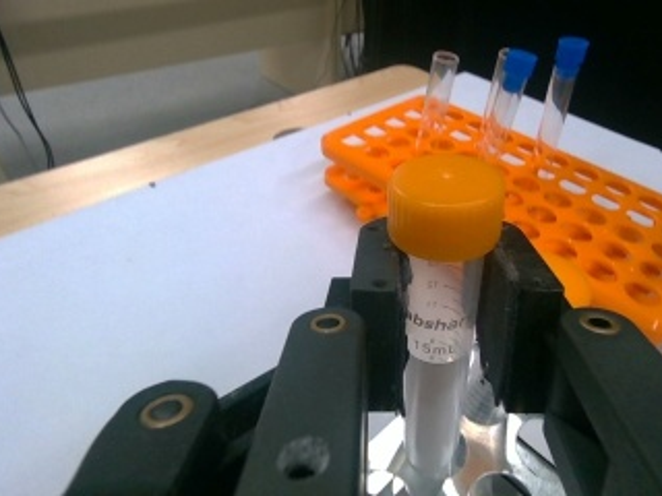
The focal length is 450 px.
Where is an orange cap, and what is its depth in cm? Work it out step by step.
Position in the image: (443, 187)
Edge pixels: (389, 207), (503, 207)
Size in pixels = 503 - 389 = 114 px
Actual size ~ 2.2 cm
Depth = focal length * actual size / size in pixels = 450 * 2.2 / 114 = 8.7 cm
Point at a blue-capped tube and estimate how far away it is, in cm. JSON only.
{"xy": [572, 46], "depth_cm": 25.0}
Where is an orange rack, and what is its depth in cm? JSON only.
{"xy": [642, 242], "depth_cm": 25.3}
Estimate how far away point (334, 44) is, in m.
1.72
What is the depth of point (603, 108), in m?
1.04
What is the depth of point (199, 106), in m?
1.88
